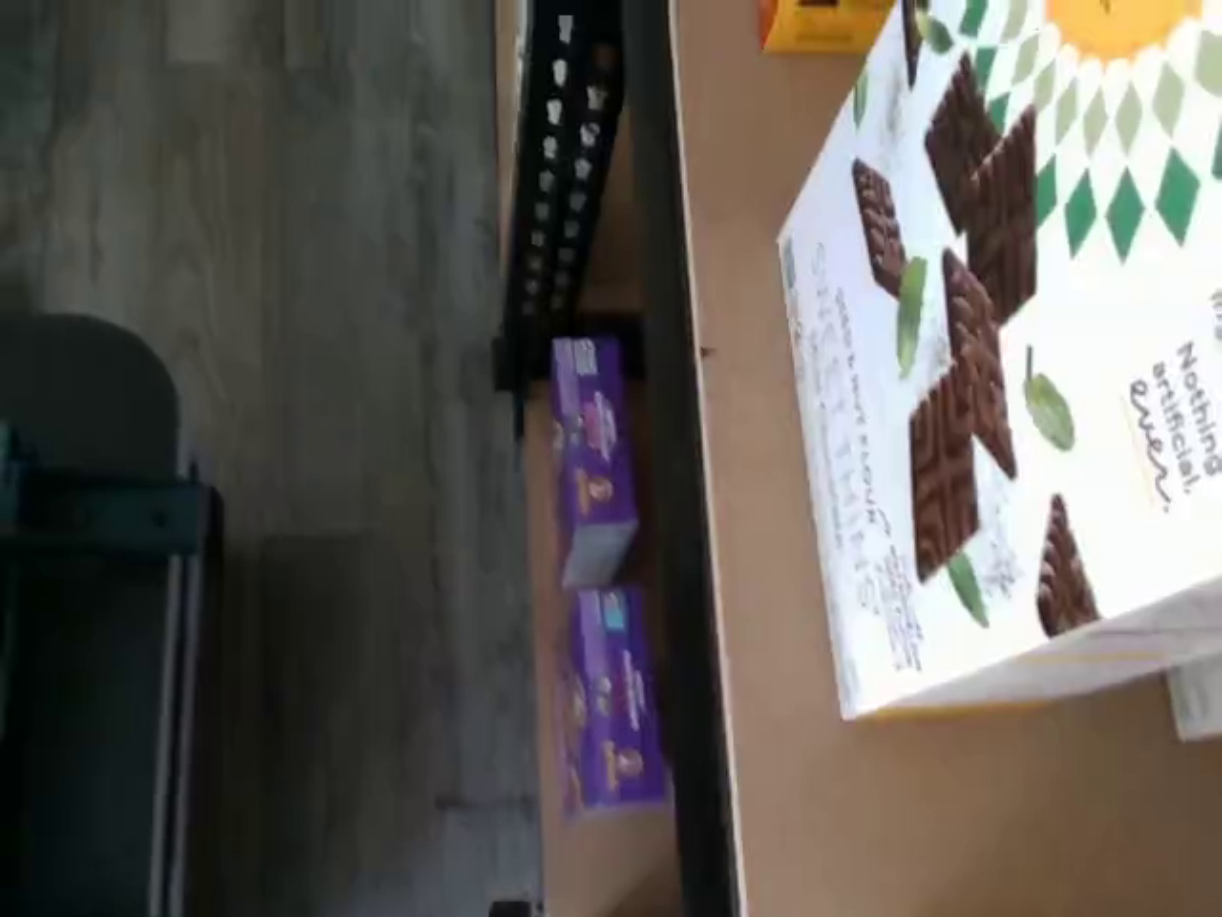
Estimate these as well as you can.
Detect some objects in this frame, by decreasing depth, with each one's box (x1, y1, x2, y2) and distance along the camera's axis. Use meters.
1. purple box: [552, 338, 638, 588], 0.781 m
2. purple box: [559, 586, 668, 816], 0.727 m
3. white box: [779, 0, 1222, 718], 0.203 m

